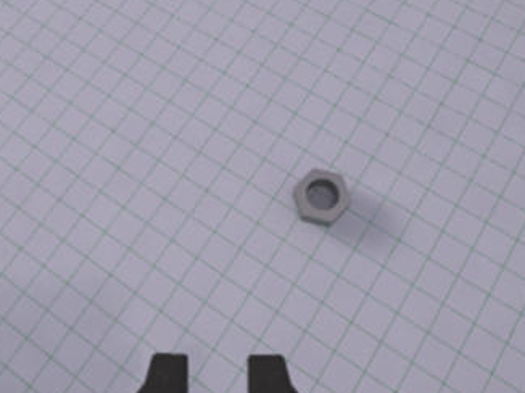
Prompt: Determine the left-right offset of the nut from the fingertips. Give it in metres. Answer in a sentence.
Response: The left-right offset of the nut with respect to the end effector is 0.043 m right.

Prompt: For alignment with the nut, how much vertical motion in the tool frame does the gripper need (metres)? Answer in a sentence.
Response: The gripper's vertical error to the nut, expressed in its own frame, is 0.027 m up.

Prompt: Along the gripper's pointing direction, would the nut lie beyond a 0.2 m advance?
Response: no

